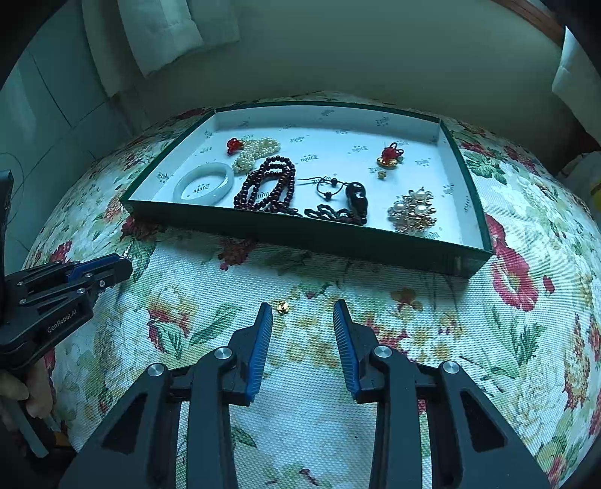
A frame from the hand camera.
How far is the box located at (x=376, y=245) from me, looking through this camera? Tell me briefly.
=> About 5.4 inches.
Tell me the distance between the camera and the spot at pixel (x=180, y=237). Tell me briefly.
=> Looks like 7.4 inches.
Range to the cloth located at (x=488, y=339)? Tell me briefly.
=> About 4.4 inches from the camera.
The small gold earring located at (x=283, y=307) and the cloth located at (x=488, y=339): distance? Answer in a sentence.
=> My estimate is 5.7 inches.
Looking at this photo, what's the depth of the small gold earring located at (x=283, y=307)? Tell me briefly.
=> Maybe 5.5 inches.
